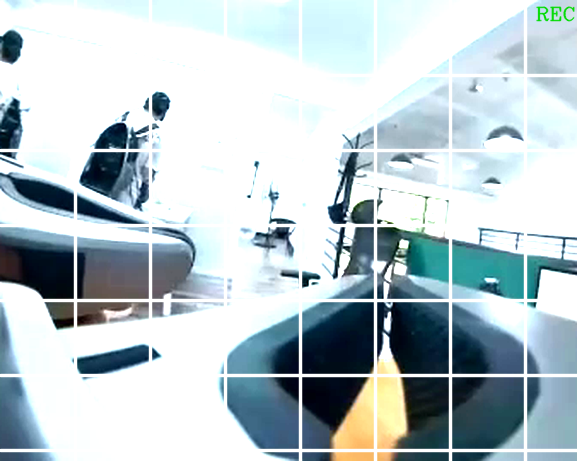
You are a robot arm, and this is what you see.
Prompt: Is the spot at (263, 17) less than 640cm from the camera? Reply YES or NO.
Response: YES.

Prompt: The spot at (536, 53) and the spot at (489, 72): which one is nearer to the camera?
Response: The spot at (536, 53).

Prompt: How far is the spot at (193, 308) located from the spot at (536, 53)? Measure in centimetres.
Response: About 475cm.

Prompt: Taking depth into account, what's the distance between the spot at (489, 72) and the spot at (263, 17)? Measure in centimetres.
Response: About 336cm.

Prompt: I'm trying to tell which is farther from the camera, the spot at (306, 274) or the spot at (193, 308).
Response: The spot at (193, 308).

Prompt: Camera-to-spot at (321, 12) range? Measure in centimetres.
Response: About 266cm.

